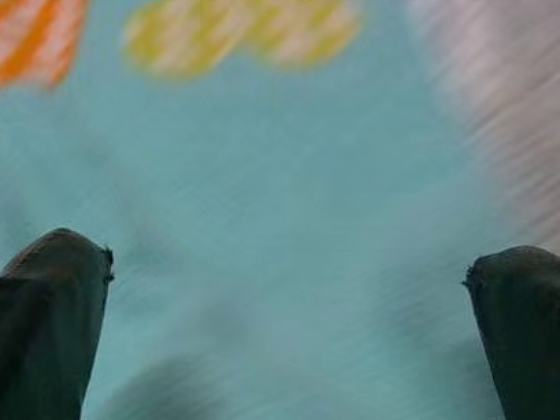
Next: depth of the surface at (177, 48) minus depth of the surface at (399, 341). [cm]

~12.7 centimeters.

Next: depth of the surface at (84, 246) minus depth of the surface at (55, 404). [cm]

~2.1 centimeters.

Next: depth of the surface at (263, 278) minus depth of the surface at (62, 255). [cm]

~9.8 centimeters.

